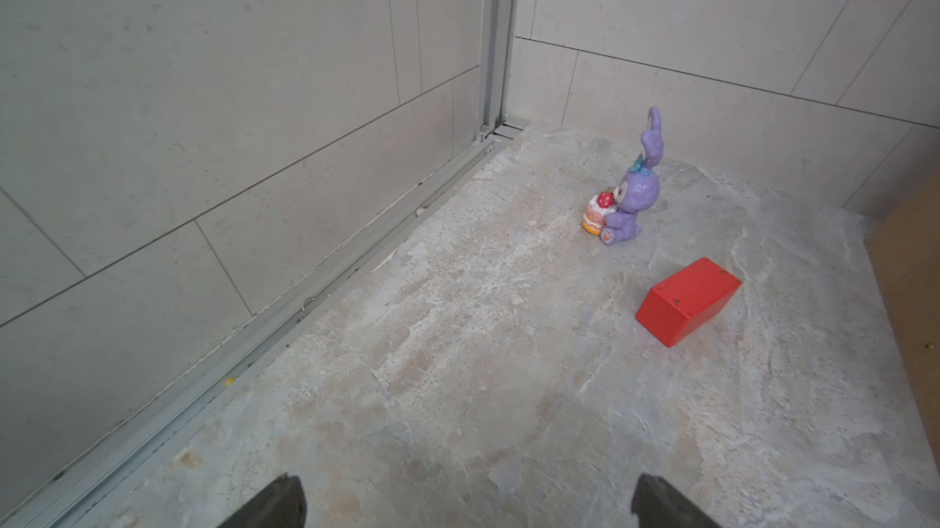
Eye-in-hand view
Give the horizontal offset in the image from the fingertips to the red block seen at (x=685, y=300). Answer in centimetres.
right: 12.8
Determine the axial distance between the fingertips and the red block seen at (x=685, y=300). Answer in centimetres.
12.5
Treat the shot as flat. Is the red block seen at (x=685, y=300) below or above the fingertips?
above
